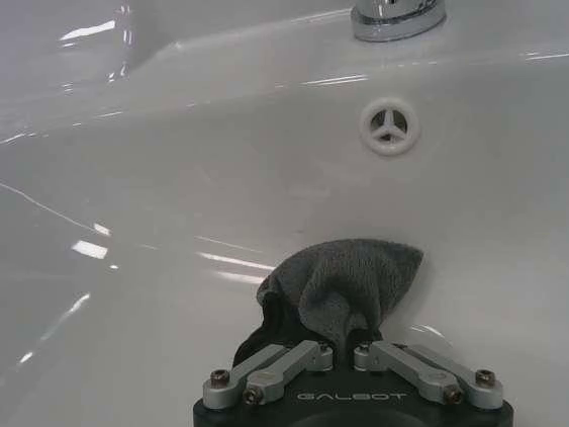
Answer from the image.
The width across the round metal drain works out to 0.028 metres.
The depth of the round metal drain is 0.189 metres.
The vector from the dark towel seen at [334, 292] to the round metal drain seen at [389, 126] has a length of 0.084 metres.
